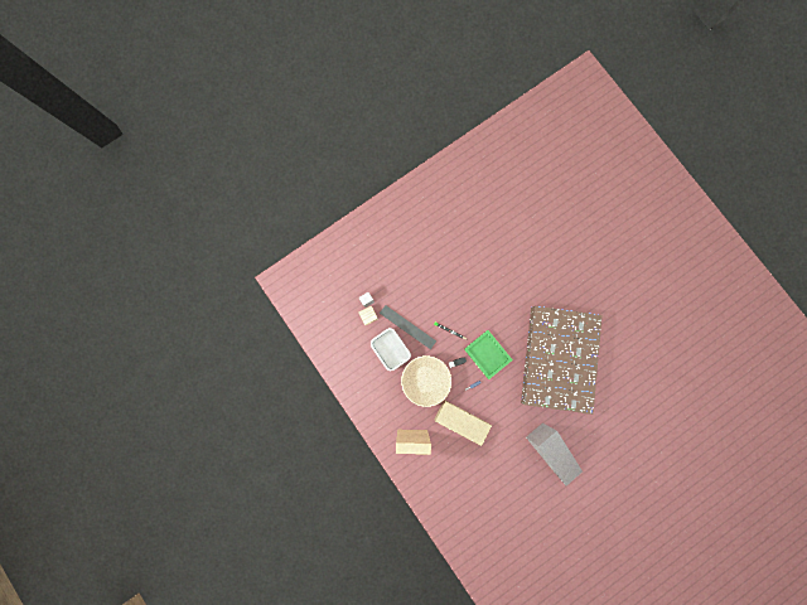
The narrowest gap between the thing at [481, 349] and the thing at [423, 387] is 0.072 metres.
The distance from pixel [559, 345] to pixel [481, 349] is 0.187 metres.
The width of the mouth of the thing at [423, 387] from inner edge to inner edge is 0.114 metres.
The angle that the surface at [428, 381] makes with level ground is 0 degrees.
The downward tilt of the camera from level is 84 degrees.
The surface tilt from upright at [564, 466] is 55 degrees.
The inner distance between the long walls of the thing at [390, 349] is 0.060 metres.
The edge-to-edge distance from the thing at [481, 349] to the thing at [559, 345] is 0.035 metres.
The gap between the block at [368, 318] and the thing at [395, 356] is 0.036 metres.
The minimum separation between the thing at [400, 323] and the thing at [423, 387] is 0.032 metres.
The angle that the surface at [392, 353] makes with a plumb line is 90 degrees.
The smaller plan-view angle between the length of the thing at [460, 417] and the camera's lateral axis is 28 degrees.
